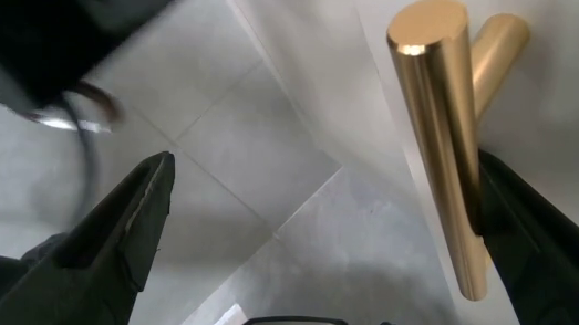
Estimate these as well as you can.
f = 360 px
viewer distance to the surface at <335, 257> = 30.7 inches.
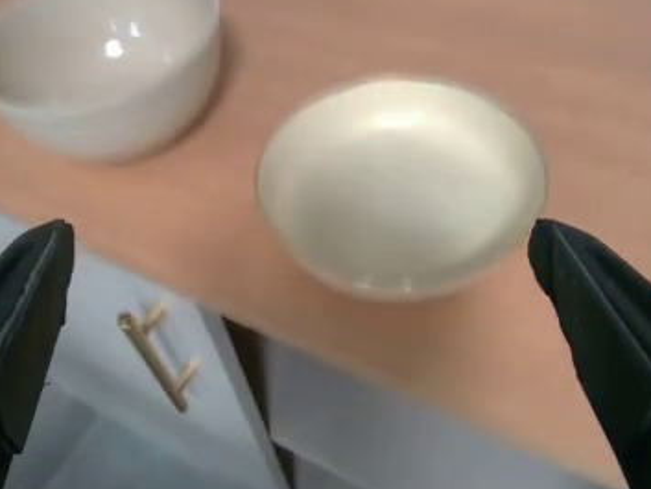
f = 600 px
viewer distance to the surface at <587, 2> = 18.0 inches.
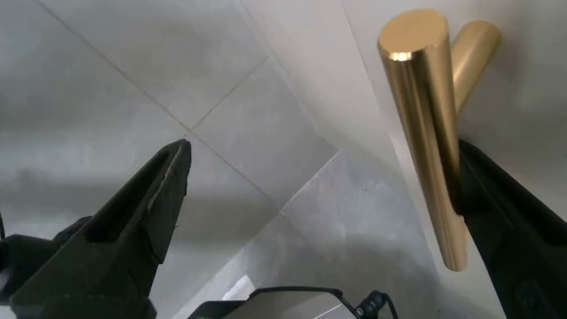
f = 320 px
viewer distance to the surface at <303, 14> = 14.1 inches.
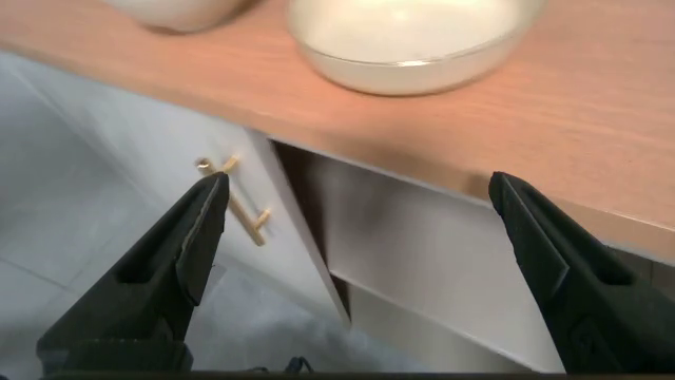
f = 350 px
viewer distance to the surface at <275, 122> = 8.5 inches.
